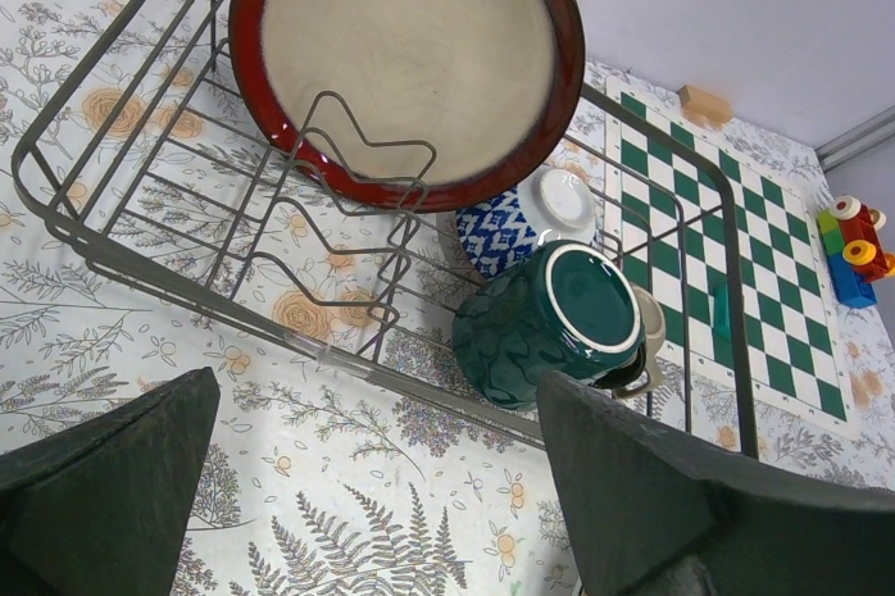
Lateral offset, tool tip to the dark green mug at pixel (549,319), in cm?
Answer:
right 9.3 centimeters
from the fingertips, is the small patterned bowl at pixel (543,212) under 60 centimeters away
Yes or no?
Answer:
yes
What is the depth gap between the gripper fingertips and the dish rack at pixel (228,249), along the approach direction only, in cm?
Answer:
17.9 centimeters
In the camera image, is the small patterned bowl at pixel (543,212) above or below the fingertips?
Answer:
above
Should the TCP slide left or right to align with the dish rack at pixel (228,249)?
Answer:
left
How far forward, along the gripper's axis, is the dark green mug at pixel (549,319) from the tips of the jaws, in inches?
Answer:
4.2 inches
